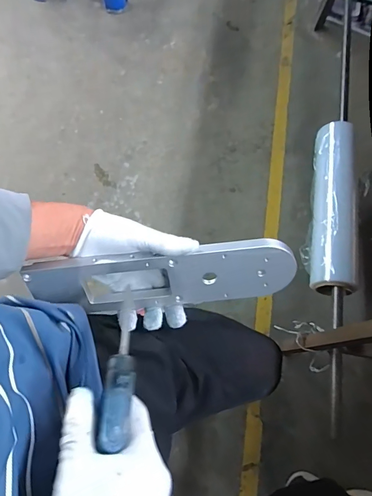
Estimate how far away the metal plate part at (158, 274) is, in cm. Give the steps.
Endpoints: (30, 292), (297, 264)
Actual size: about 31.0 cm
Size in pixels = sqrt((297 - 30)^2 + (292 - 264)^2) = 268 px
Focal length: about 360 px
Distance from the camera = focal length * actual size / size in pixels = 360 * 31.0 / 268 = 41.6 cm
